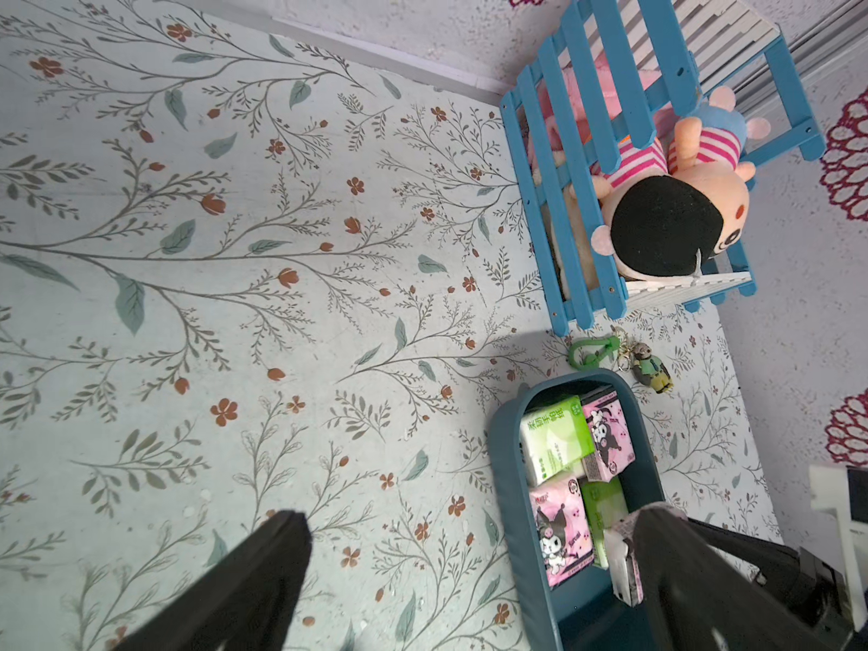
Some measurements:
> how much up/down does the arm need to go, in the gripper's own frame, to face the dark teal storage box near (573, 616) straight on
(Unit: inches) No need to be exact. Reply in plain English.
Roughly 12 inches down.
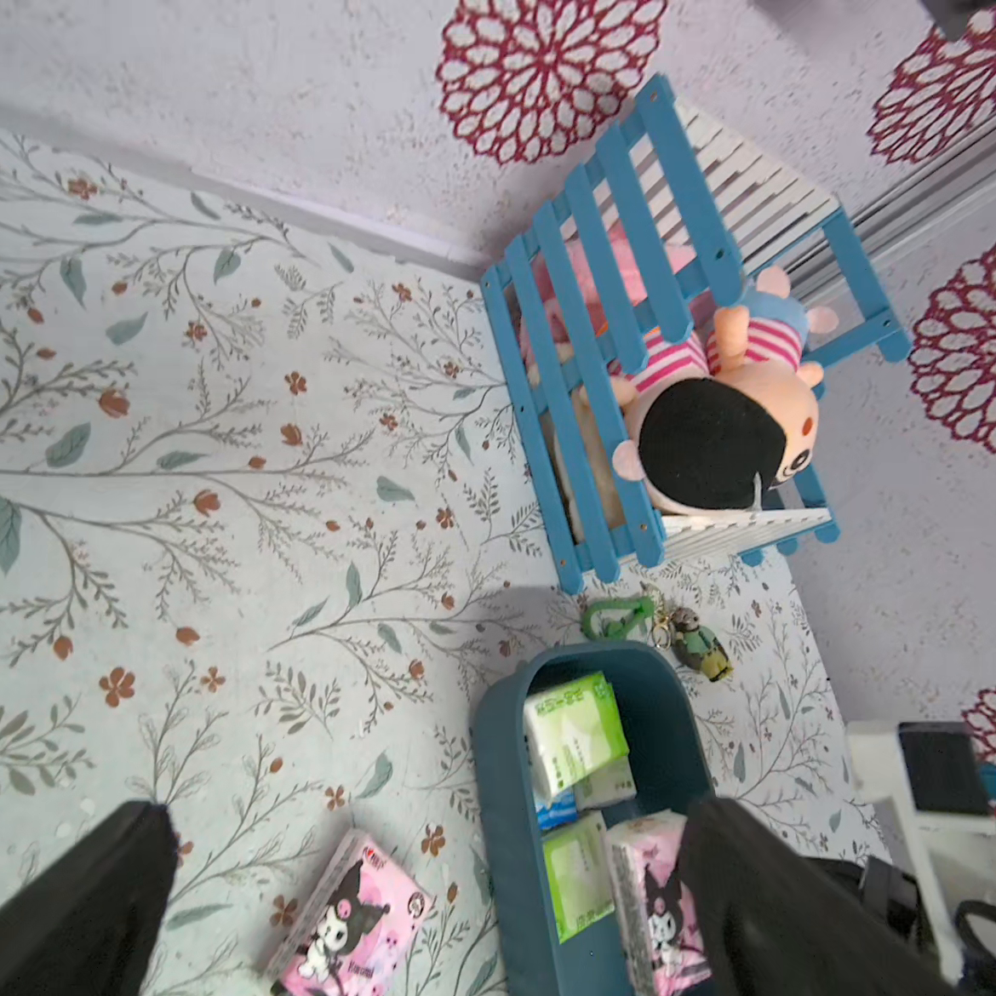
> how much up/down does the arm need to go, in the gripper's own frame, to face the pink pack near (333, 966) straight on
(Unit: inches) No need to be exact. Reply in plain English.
Roughly 9 inches down.
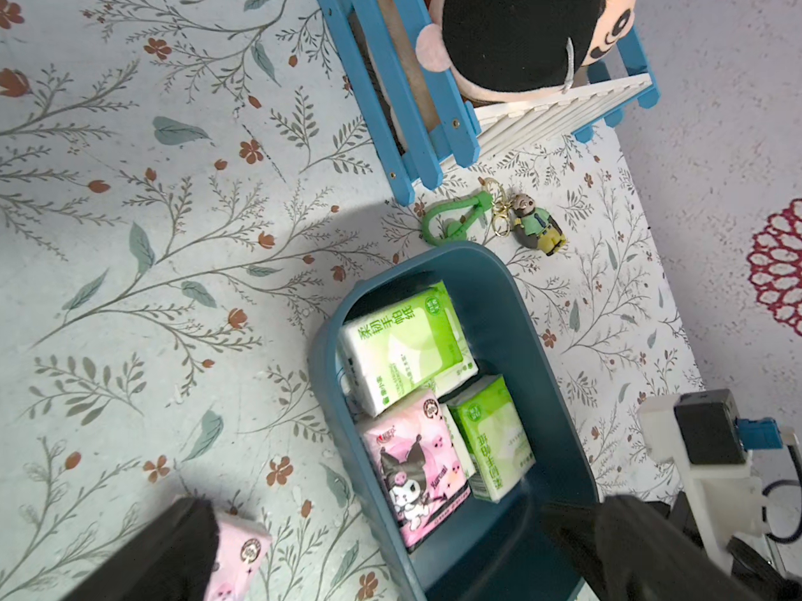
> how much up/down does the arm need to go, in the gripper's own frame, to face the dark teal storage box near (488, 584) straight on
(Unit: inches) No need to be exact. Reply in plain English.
Roughly 10 inches down.
